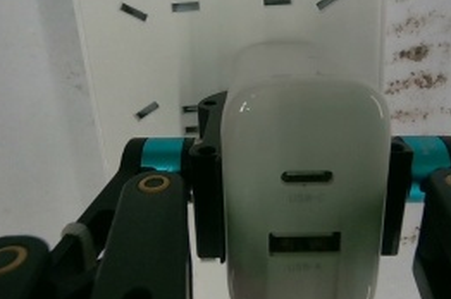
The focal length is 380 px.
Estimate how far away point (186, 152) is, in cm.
8.4
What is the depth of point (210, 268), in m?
0.138
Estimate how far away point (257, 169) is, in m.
0.072
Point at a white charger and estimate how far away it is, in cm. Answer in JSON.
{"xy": [305, 126], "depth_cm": 7.0}
